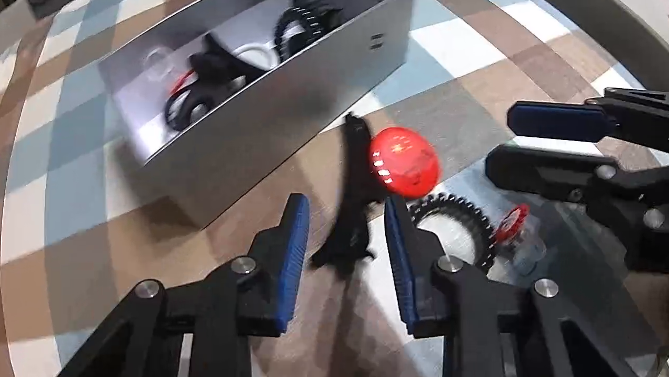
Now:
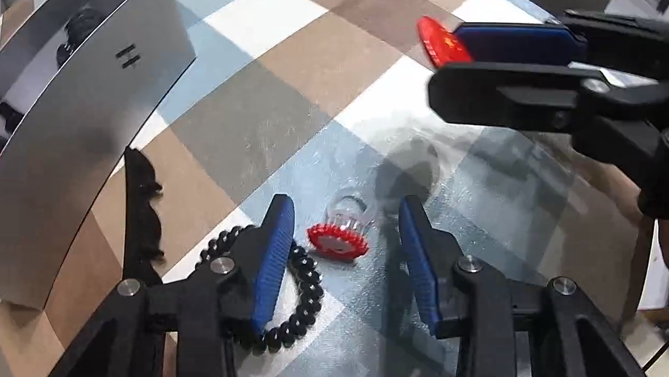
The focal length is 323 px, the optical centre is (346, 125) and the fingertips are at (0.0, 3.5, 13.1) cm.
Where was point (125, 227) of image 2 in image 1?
[344, 177]
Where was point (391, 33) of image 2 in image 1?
[550, 89]
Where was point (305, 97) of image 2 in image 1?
[494, 120]
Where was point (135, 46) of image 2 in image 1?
[383, 36]
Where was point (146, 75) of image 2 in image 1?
[374, 61]
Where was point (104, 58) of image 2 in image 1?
[362, 36]
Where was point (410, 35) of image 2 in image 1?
[563, 93]
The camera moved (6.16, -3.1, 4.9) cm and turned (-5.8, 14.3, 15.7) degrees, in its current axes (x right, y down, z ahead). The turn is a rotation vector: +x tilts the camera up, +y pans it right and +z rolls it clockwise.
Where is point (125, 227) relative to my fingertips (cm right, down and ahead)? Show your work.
In image 1: (344, 177)
Lens distortion: too large to triangulate
Depth by eye: about 11.3 cm
Right of the camera: about -9.7 cm
Down from the camera: about 4.5 cm
Offset = (right, down, depth) - fingertips = (-9.7, 4.5, 11.3) - (0.0, 3.5, 13.1) = (-9.7, 1.0, -1.8) cm
Between the fingers? no
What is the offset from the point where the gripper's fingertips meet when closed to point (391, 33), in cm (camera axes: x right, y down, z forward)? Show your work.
In image 1: (550, 89)
Lens distortion: too large to triangulate
Depth by eye: about 20.1 cm
Right of the camera: about 2.9 cm
Down from the camera: about -5.9 cm
Offset = (right, down, depth) - fingertips = (2.9, -5.9, 20.1) - (0.0, 3.5, 13.1) = (2.9, -9.4, 7.0) cm
Between the fingers? no
